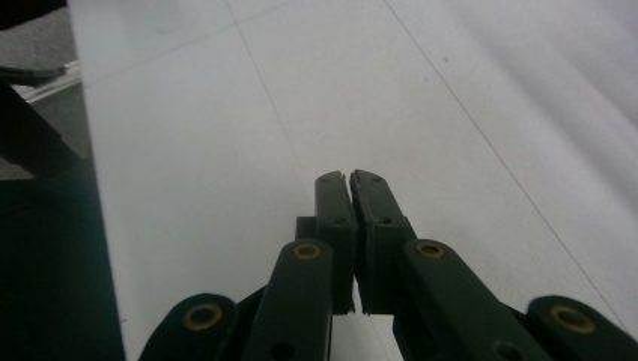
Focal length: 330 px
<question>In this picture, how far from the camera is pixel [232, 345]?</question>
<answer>55 mm.</answer>
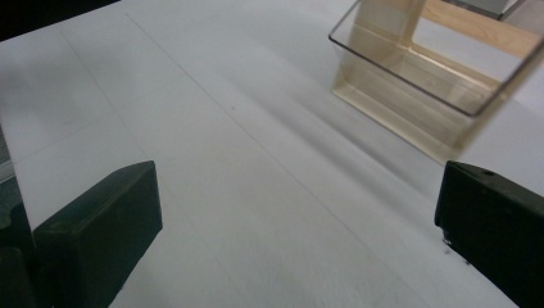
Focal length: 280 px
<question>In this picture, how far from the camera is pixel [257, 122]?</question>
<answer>286 mm.</answer>
